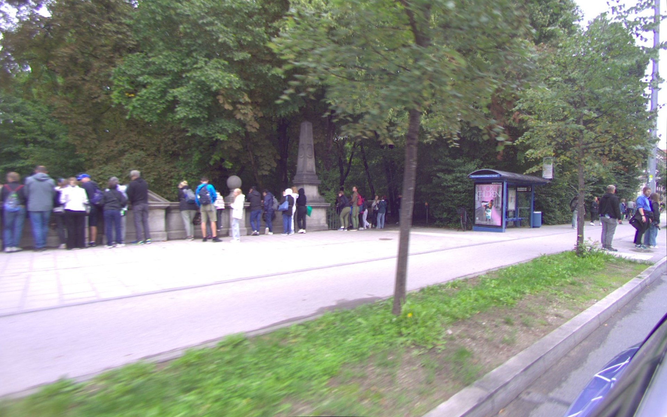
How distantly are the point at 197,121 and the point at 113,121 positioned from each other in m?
16.8

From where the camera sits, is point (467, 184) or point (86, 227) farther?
point (467, 184)

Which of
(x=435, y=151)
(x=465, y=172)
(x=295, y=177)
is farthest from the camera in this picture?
(x=435, y=151)

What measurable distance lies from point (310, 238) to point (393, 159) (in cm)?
1305

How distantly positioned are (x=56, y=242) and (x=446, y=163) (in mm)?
15896

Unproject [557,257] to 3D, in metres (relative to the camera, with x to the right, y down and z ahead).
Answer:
(5.18, 1.15, 7.84)

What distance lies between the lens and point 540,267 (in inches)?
262

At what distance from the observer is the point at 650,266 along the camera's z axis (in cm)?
735

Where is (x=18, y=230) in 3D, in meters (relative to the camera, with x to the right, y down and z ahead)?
(-6.83, 0.55, 7.58)

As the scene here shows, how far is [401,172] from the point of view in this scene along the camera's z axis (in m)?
22.8

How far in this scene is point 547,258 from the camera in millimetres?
7514

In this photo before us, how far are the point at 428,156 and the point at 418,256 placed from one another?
1174 cm

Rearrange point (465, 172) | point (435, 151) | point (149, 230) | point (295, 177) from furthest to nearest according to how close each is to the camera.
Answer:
point (435, 151)
point (465, 172)
point (295, 177)
point (149, 230)

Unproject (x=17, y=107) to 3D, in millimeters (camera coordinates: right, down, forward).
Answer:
(-31897, -9572, 35285)

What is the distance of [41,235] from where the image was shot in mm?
7737

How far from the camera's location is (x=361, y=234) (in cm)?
1249

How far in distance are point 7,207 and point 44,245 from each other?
1.05 m

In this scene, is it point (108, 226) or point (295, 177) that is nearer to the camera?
point (108, 226)

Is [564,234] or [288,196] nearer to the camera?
[288,196]

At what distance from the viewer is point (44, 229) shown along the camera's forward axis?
7.90 m

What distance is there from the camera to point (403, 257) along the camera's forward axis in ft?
23.7

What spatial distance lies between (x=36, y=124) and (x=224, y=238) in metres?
38.3

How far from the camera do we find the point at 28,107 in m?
35.9
